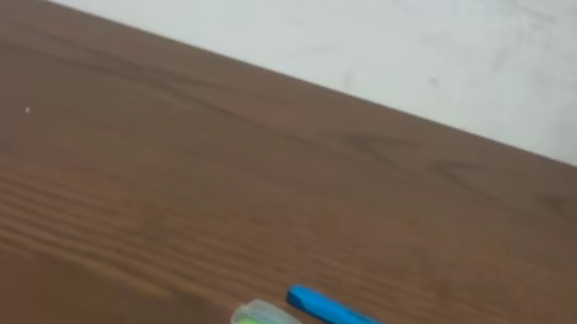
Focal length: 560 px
estimated depth of the spot at pixel 104,21	25 inches
the spot at pixel 460,44 distance to camera	22 inches
the spot at pixel 380,224 depth	17 inches
estimated depth of the spot at pixel 527,233	18 inches
depth excess of the spot at pixel 42,158 over the spot at pixel 460,314	3 inches
lens-to-spot at pixel 498,4 distance	21 inches
